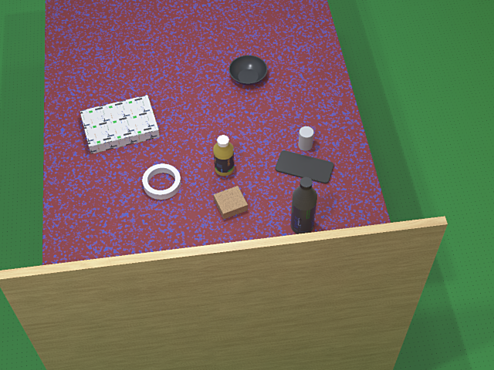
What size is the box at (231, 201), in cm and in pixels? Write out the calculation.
Real size ≈ 7.4 cm
Opposite edges: (217, 207), (243, 197)
Apparent size = √((243 - 217)² + (207 - 197)²) = 28 px
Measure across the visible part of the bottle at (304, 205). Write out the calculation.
Real size ≈ 6.1 cm
Opposite edges: (291, 205), (316, 206)
Apparent size = √((316 - 291)² + (206 - 205)²) = 25 px
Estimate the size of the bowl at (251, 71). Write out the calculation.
Real size ≈ 10.7 cm
Opposite edges: (231, 61), (263, 77)
Apparent size = √((263 - 231)² + (77 - 61)²) = 36 px
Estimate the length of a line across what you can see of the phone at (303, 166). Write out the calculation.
Real size ≈ 14.9 cm
Opposite edges: (278, 160), (330, 173)
Apparent size = √((330 - 278)² + (173 - 160)²) = 54 px
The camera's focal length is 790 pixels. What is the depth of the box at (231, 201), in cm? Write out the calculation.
Depth = focal length · real size / apparent size = 790 · 7.4 / 28 = 208.8 cm
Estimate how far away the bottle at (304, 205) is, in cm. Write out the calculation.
Depth = focal length · real size / apparent size = 790 · 6.1 / 25 = 192.8 cm
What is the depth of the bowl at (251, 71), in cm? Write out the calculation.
Depth = focal length · real size / apparent size = 790 · 10.7 / 36 = 234.8 cm
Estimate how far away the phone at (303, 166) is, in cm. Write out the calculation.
Depth = focal length · real size / apparent size = 790 · 14.9 / 54 = 218.0 cm
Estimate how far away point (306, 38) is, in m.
2.478
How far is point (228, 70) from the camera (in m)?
2.354
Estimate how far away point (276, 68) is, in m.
2.404
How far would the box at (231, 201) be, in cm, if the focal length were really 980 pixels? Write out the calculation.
Depth = focal length · real size / apparent size = 980 · 7.4 / 28 = 259.0 cm
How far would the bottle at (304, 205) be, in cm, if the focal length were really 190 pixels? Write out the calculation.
Depth = focal length · real size / apparent size = 190 · 6.1 / 25 = 46.4 cm
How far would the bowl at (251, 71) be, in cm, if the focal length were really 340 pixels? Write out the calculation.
Depth = focal length · real size / apparent size = 340 · 10.7 / 36 = 101.1 cm
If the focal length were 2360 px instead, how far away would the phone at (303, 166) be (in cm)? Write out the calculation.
Depth = focal length · real size / apparent size = 2360 · 14.9 / 54 = 651.2 cm
